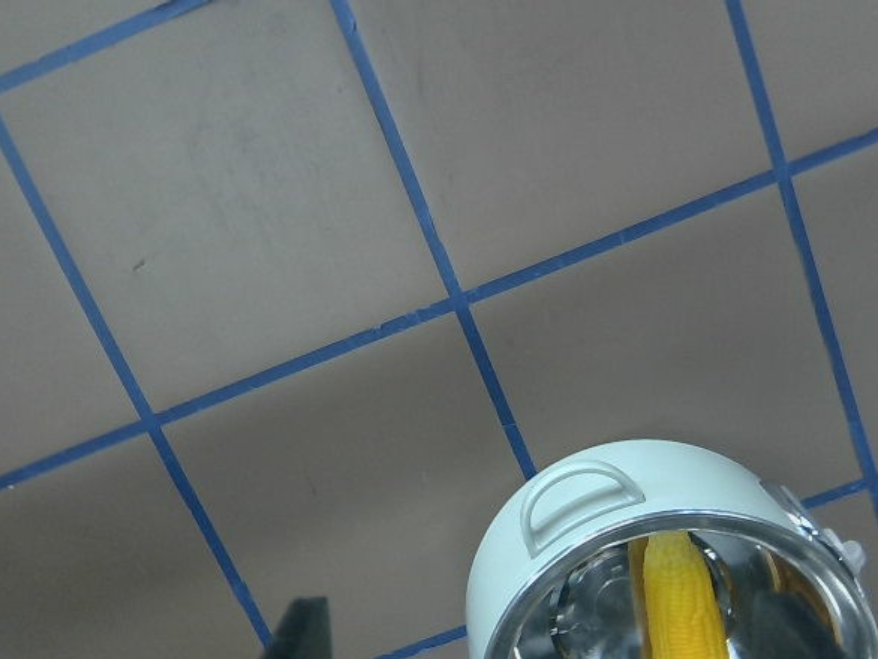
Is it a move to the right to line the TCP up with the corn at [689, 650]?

Yes.

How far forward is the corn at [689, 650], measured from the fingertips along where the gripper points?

26 cm.

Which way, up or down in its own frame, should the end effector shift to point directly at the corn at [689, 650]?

Down.

